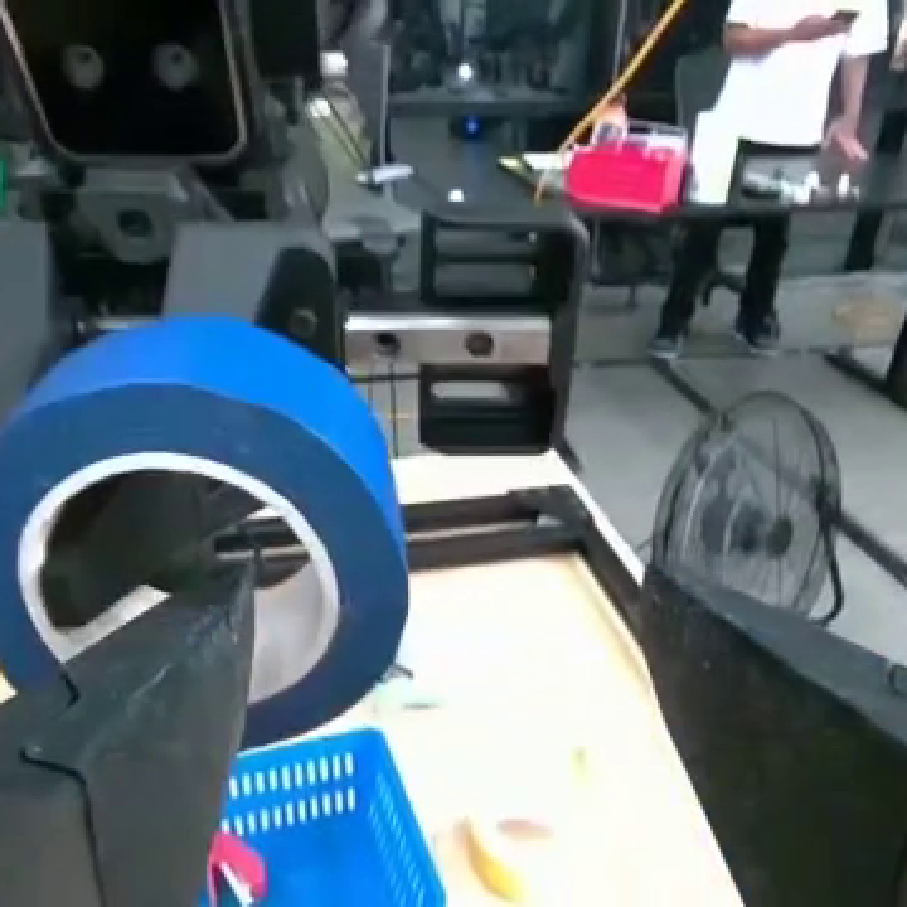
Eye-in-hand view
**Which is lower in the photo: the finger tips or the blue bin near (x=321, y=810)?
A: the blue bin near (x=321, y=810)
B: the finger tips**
A: the blue bin near (x=321, y=810)

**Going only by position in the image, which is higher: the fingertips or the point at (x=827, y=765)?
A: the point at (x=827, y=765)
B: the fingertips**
B: the fingertips

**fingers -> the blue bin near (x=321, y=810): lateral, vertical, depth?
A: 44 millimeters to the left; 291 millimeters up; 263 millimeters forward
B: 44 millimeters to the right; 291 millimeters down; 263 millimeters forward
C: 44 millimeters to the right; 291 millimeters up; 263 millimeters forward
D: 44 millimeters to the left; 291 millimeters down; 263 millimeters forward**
D: 44 millimeters to the left; 291 millimeters down; 263 millimeters forward

